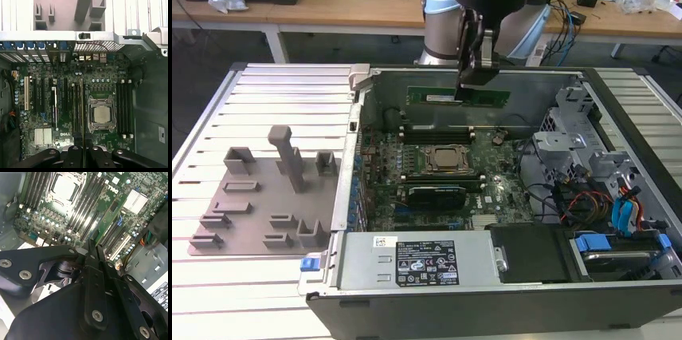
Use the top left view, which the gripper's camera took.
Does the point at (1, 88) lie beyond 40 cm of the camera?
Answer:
no
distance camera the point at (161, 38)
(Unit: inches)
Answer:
around 10.1 in
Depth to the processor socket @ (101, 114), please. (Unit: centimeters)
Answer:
around 37.6 cm
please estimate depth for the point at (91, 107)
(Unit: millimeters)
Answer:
around 375 mm
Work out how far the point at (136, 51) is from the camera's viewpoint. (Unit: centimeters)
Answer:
around 30.5 cm
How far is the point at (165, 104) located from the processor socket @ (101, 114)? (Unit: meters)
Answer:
around 0.153 m
